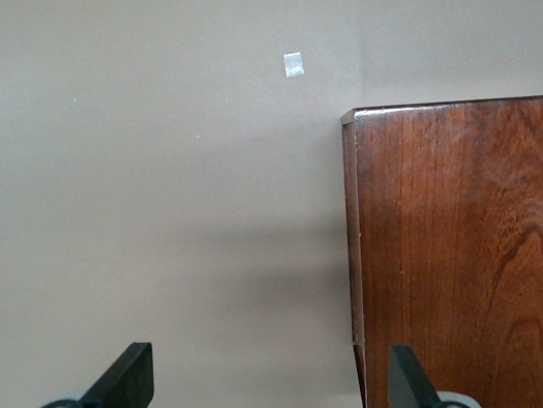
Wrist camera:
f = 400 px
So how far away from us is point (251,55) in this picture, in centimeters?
Approx. 54.9 centimeters

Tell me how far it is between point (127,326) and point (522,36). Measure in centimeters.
Approx. 70.6 centimeters

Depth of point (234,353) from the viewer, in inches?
Approx. 24.7 inches

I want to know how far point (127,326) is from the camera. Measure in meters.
Approx. 0.639 meters

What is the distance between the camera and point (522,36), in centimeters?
Approx. 50.6 centimeters

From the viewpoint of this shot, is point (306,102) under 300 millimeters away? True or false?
False

